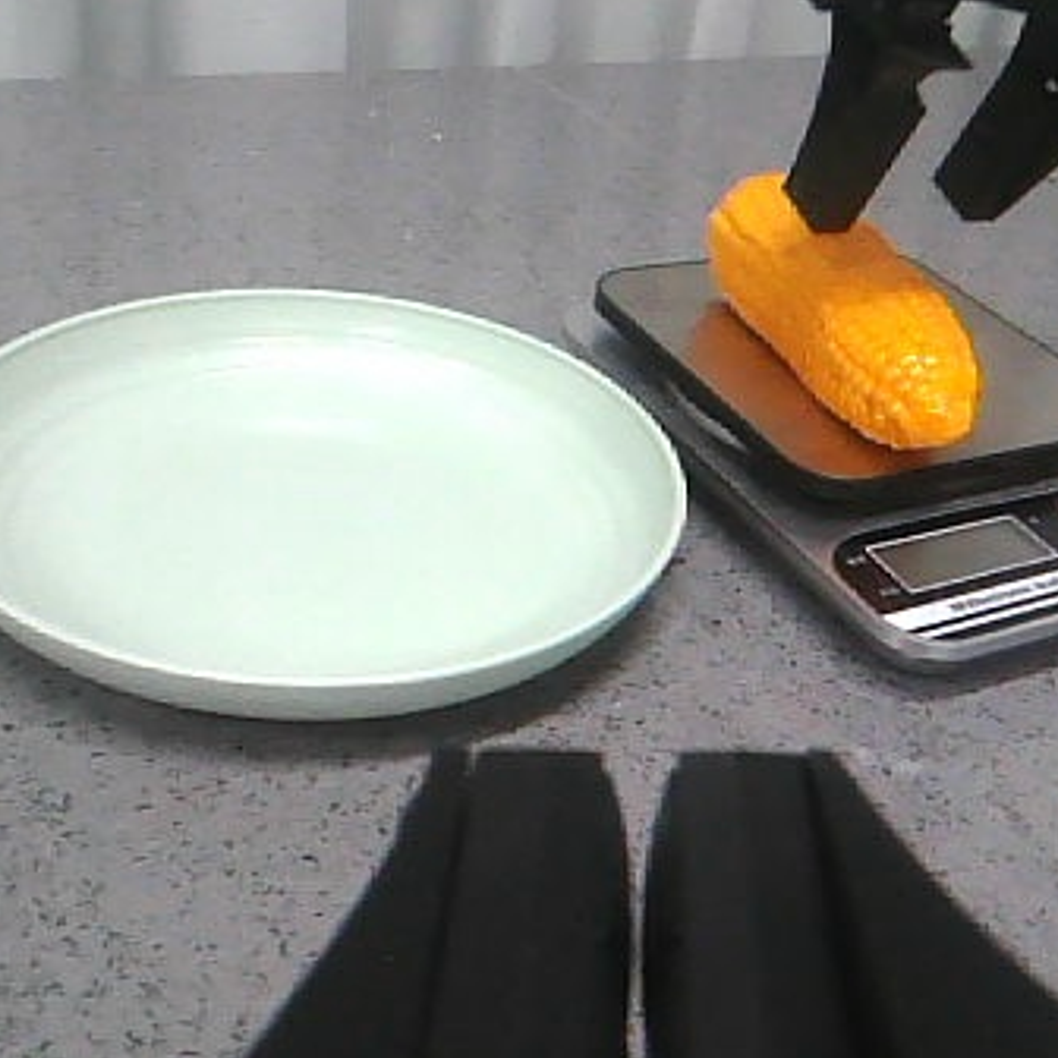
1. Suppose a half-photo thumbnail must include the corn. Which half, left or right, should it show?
right
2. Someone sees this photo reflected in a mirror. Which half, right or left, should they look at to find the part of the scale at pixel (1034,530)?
left
